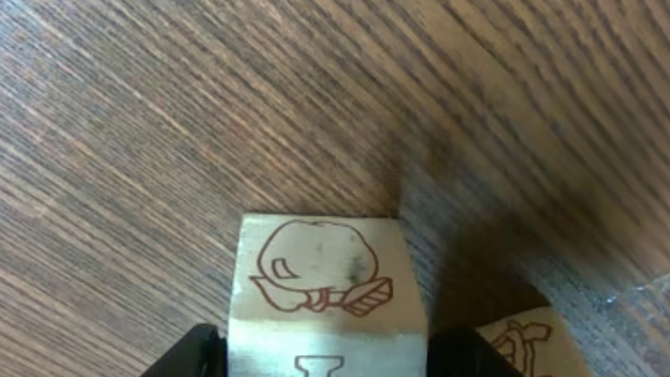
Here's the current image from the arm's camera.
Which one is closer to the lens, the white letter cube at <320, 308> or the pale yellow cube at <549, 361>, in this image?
white letter cube
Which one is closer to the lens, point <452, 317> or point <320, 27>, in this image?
point <320, 27>
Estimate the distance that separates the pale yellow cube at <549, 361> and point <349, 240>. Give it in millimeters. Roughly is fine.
47
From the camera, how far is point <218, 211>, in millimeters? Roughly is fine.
111
